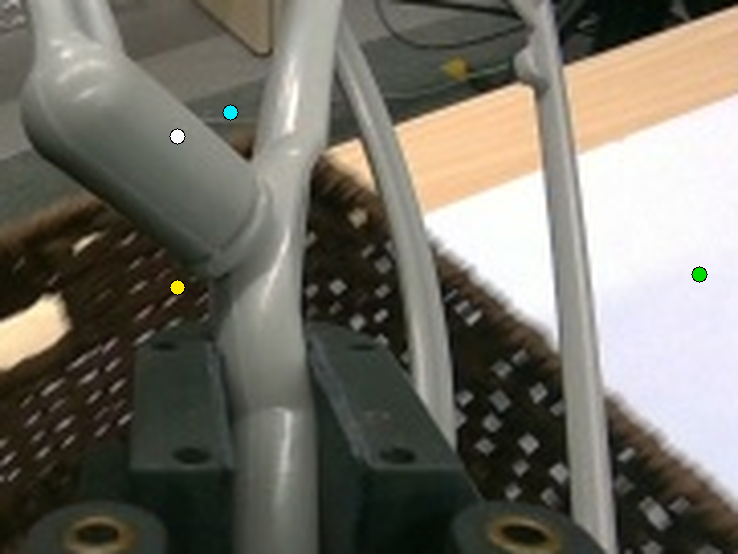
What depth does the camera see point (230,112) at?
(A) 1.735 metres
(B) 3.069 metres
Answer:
(A)
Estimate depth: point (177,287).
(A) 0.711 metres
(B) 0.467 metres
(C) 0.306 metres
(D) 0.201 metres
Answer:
(C)
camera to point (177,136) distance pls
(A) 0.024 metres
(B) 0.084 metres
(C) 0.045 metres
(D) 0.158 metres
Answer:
(B)
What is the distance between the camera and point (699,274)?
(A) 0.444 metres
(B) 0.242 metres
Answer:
(A)
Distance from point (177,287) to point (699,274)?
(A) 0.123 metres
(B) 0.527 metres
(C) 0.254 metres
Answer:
(C)
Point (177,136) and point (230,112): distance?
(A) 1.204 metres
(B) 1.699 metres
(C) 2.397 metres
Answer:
(B)
